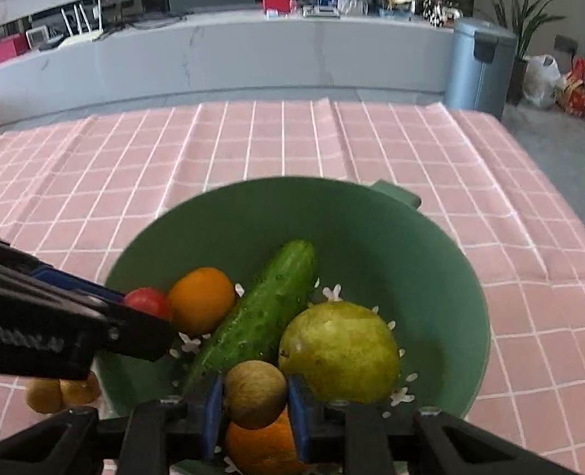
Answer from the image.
extra camera distance point (544, 34) compared to point (427, 391)	145.4 centimeters.
point (398, 442) depth estimate	8.8 centimeters.
point (353, 225) camera depth	26.6 centimeters.
point (343, 90) depth (from camera)	165.3 centimeters.
range to point (5, 204)	40.0 centimeters.
distance camera to point (274, 465)	17.0 centimeters.
direct distance point (274, 465)–point (427, 391)	9.5 centimeters.
